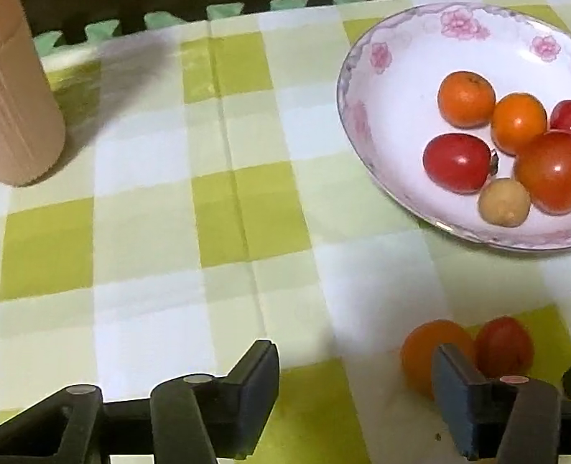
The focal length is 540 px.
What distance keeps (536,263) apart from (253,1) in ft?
0.85

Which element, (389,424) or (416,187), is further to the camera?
(416,187)

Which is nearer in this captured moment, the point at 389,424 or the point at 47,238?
the point at 389,424

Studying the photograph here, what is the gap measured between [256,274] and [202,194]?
0.181ft

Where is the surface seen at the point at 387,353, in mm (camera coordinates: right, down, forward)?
(44, 54, 231)

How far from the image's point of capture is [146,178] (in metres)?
0.28

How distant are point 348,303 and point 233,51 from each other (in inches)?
7.30

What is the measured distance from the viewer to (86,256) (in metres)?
0.26

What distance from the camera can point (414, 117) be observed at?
29.1cm

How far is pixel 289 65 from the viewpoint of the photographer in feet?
1.07

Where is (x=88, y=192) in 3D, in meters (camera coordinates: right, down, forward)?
(-0.109, -0.021, 0.281)

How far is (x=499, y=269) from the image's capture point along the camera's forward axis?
24.9cm

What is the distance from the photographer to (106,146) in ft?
0.98

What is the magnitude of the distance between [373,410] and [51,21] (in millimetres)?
338

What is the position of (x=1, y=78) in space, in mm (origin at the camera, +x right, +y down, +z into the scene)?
(-136, -71, 221)

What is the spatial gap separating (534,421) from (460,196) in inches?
7.66

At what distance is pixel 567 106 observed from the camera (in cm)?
26.5

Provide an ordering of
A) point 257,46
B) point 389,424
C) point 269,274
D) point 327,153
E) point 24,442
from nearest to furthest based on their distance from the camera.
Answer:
point 24,442 → point 389,424 → point 269,274 → point 327,153 → point 257,46

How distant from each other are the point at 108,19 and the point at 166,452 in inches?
13.95

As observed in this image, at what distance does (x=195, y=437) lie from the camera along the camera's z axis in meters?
0.08

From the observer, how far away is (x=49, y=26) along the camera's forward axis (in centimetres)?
35.1

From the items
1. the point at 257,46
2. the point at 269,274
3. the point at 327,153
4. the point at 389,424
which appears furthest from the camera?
the point at 257,46

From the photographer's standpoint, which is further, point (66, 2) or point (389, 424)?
point (66, 2)
